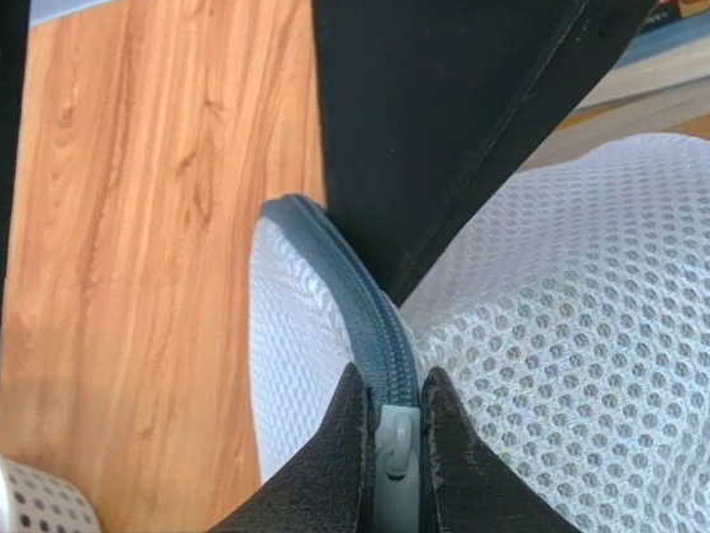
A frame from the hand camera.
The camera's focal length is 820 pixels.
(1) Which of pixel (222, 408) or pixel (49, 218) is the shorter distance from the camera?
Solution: Pixel (222, 408) is the nearer one.
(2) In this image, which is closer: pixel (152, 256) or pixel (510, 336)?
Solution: Pixel (510, 336) is closest.
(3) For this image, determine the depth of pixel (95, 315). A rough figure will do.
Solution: It's roughly 20 inches from the lens.
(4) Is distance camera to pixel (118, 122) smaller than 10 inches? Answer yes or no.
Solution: no
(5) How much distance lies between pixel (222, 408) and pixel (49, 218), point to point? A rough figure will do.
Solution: About 8 inches apart.
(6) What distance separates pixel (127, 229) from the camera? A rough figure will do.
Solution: Depth: 20 inches.
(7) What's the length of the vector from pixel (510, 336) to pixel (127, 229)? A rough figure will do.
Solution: I'd say 16 inches.
